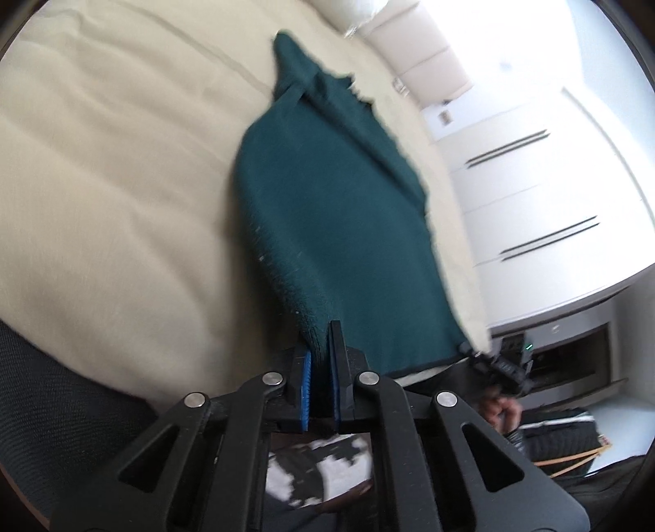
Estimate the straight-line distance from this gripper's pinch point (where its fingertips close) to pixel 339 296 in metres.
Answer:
0.11

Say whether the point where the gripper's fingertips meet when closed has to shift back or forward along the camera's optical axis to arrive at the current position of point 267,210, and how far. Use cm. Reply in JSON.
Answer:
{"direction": "forward", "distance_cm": 6.7}

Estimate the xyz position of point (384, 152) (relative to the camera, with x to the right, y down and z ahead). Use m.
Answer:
(0.130, -0.231, 0.467)

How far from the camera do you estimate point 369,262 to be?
0.30m

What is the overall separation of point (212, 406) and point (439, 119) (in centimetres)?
307.7

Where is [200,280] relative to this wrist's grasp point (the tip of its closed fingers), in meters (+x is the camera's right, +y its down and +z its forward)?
(-0.075, -0.026, 0.017)

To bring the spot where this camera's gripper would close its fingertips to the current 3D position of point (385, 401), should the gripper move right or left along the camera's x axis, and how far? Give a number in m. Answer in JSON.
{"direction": "right", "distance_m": 0.020}

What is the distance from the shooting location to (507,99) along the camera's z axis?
1.80 m

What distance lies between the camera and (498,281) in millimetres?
1853

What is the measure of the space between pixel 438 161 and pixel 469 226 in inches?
41.14

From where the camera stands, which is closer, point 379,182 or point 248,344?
point 248,344

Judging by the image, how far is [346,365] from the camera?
0.09 m

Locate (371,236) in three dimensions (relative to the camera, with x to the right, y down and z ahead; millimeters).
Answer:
(66, -38, 321)

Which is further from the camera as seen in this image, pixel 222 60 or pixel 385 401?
pixel 222 60

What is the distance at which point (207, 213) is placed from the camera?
0.16 metres

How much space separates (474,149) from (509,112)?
2.526ft

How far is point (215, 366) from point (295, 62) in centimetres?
44.1

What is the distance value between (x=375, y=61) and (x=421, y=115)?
0.84 metres

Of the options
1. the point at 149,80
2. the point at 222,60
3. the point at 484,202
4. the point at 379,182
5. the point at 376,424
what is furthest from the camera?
the point at 484,202

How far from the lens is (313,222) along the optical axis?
24.5 cm

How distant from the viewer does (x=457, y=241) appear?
993 millimetres

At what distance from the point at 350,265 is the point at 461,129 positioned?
308.7 centimetres

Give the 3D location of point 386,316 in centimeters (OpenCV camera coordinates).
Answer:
(8.1, 6.1, 29.7)

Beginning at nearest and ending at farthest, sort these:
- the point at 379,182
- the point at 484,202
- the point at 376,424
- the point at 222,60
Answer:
the point at 376,424
the point at 222,60
the point at 379,182
the point at 484,202

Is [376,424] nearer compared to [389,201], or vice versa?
[376,424]

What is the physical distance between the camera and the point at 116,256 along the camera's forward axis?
0.11 metres

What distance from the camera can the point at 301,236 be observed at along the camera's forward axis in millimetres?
225
